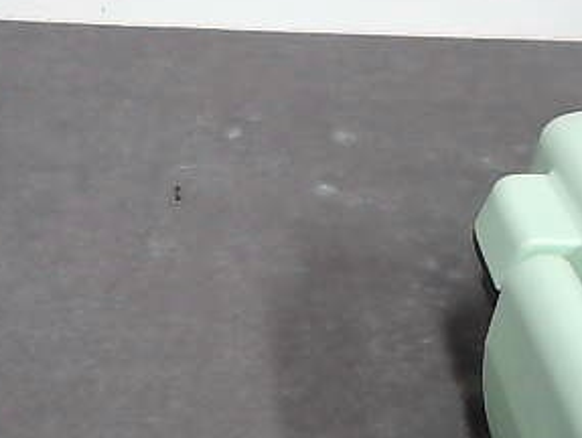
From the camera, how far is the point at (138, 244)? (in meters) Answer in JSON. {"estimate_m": 0.408}
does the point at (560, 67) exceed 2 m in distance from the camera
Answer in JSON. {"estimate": false}
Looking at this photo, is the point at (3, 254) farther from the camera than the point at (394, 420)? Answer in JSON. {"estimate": true}
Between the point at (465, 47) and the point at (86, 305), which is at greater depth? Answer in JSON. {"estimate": "point at (465, 47)"}
